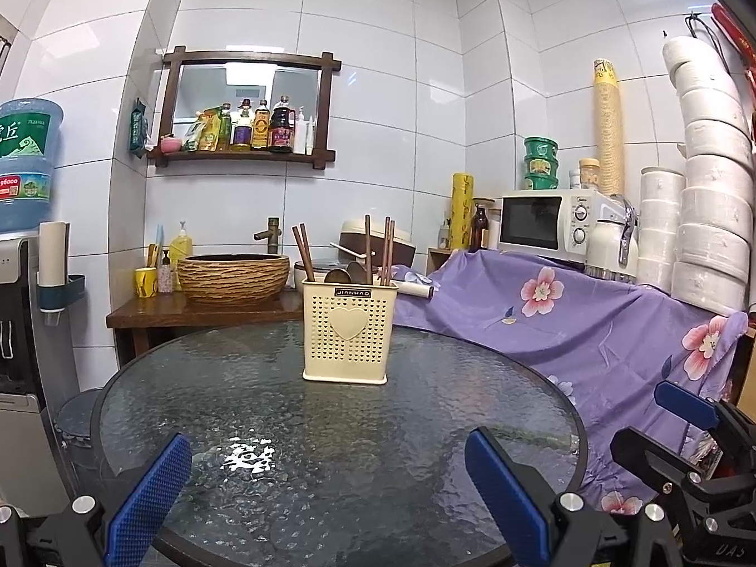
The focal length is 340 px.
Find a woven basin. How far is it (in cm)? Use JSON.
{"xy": [234, 275], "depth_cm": 96.7}
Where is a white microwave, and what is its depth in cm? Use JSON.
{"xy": [544, 225], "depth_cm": 97.4}
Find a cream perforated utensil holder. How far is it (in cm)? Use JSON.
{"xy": [345, 333], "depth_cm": 51.4}
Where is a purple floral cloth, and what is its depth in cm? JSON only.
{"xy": [581, 337], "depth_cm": 69.8}
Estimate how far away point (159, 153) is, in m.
1.098
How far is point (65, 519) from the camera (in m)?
0.057
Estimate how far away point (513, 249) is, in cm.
113.6
